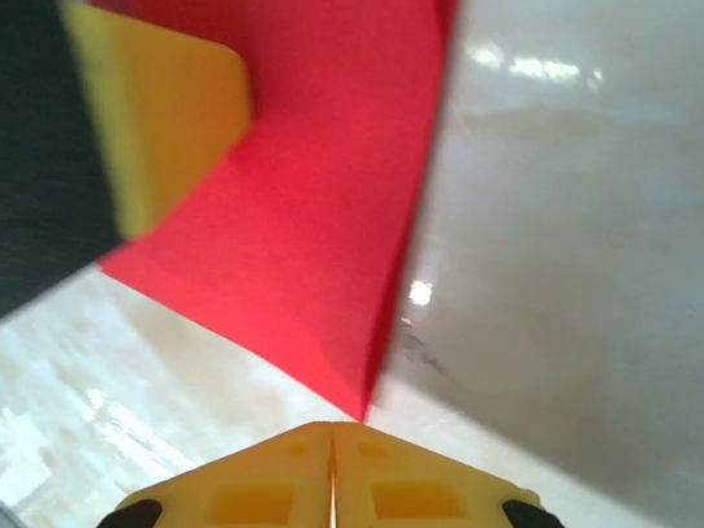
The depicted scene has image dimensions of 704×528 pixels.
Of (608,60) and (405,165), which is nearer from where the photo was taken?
(608,60)

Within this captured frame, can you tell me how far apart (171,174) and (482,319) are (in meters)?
0.060

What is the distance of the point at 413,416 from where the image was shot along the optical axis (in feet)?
0.358

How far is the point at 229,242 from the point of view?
0.398ft

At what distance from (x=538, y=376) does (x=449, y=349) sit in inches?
0.65

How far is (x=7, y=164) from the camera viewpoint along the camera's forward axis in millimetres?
59

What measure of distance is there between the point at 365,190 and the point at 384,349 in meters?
0.033

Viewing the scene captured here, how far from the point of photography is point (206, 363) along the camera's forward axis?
0.457 ft

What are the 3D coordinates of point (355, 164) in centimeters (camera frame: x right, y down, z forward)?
(0.1, -1.9, 9.8)

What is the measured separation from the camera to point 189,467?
6.23 inches

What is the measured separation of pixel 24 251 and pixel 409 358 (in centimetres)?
7.1

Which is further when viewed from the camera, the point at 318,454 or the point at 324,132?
the point at 324,132

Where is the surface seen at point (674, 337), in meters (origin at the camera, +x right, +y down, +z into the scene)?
(0.049, 0.011, 0.080)

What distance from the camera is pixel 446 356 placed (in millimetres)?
101

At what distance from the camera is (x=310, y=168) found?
0.104 meters

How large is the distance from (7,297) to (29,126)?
0.023 meters

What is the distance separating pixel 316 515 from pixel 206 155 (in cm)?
6.0

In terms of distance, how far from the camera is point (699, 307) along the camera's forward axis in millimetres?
77

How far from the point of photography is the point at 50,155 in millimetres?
62

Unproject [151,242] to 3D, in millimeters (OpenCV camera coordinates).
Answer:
(-54, -6, 136)
